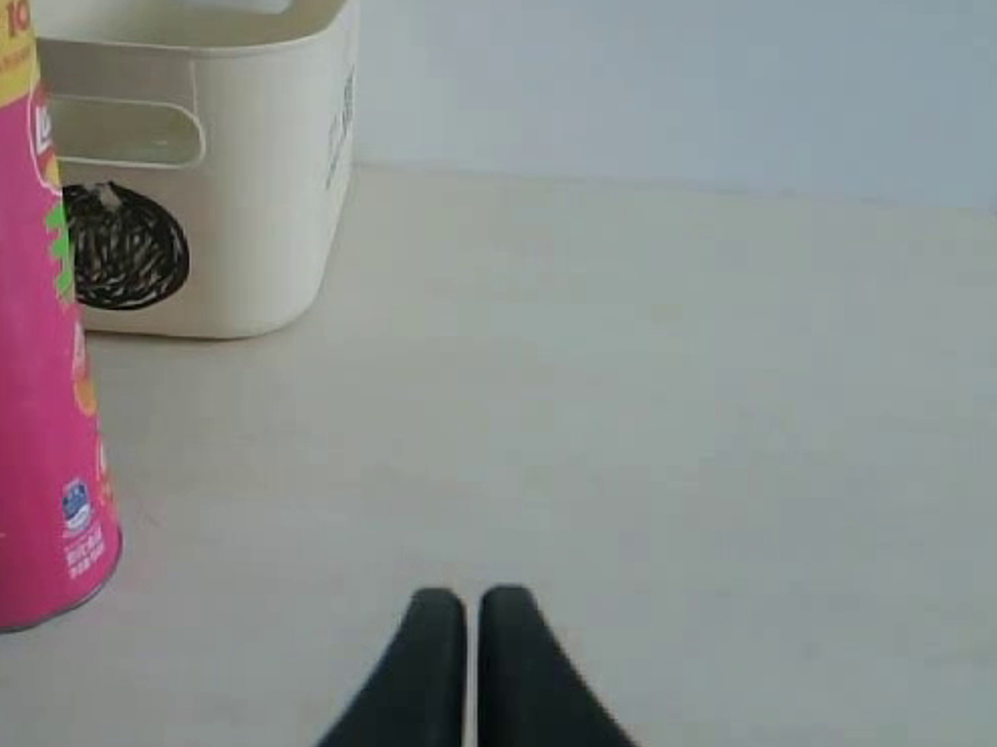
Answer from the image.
Is the circle bin near (200, 65) less than 20 inches from the gripper's fingertips?
A) Yes
B) No
A)
